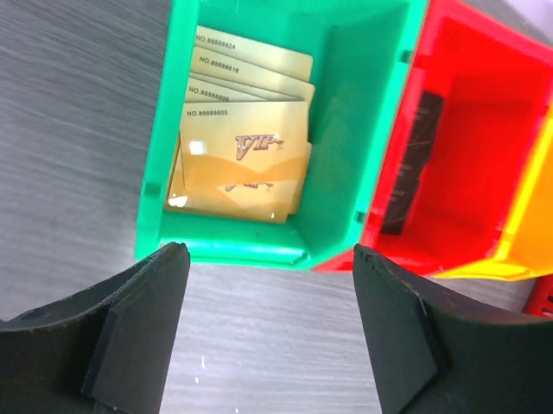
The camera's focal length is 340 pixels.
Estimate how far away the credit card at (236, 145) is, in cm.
23.1
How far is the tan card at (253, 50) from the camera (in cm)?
22.7
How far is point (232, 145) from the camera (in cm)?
22.2
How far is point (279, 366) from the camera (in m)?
0.309
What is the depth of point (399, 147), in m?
0.190
